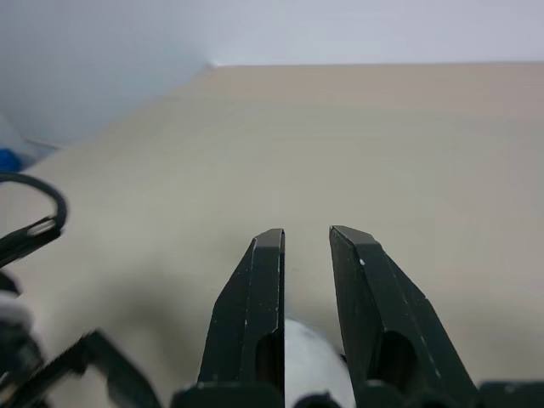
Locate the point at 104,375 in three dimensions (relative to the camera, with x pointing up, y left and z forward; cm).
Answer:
(-8.9, 8.4, 17.2)

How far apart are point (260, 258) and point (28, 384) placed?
156 millimetres

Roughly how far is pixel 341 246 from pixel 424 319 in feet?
0.094

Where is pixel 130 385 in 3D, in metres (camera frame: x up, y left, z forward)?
(-0.091, 0.068, 0.165)

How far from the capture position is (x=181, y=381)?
8.95 inches

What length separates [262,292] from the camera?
0.068 meters

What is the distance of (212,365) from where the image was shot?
56 mm

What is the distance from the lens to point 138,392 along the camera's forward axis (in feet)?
0.536

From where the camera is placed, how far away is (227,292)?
0.232ft

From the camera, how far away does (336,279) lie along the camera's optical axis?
0.316ft

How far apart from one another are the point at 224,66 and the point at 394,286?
844mm

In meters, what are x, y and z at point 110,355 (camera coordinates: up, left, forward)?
(-0.081, 0.084, 0.177)

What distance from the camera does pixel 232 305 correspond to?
67 millimetres

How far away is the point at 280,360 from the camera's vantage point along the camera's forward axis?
0.065 metres

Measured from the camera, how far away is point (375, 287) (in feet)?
0.223
